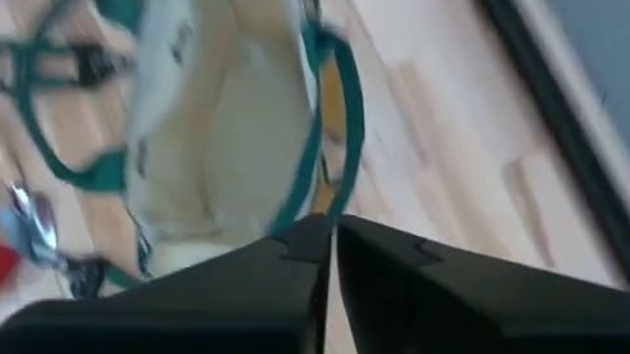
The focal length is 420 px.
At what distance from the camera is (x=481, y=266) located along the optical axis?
2.53 inches

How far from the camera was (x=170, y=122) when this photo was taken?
0.269 meters

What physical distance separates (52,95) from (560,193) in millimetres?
461

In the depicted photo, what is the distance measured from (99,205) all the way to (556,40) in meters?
0.423

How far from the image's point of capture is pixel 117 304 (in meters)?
0.040

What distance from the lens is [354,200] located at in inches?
14.28

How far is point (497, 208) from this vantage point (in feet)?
1.161

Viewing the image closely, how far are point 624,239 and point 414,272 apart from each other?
0.357 metres

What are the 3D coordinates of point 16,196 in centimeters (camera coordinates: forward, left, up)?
(38.3, 28.3, -1.9)

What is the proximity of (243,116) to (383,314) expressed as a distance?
1.035 feet

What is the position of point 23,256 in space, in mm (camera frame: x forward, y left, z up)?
(382, 273, -74)

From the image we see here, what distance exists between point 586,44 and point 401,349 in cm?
39.9

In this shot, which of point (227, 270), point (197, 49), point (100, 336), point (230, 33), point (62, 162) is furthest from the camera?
point (62, 162)

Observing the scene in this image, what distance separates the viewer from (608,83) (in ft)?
1.209

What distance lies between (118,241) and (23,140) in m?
0.138

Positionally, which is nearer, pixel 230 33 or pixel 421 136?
pixel 230 33

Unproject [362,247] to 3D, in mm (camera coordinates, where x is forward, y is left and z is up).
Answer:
(83, -9, -14)

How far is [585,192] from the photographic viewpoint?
34.5 centimetres

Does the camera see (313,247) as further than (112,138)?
No

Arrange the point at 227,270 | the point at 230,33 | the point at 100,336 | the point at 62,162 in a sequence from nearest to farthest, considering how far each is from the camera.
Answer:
the point at 100,336
the point at 227,270
the point at 230,33
the point at 62,162

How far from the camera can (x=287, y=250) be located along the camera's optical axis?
7.1cm

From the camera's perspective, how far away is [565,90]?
337 millimetres

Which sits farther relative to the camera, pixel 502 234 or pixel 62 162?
pixel 62 162
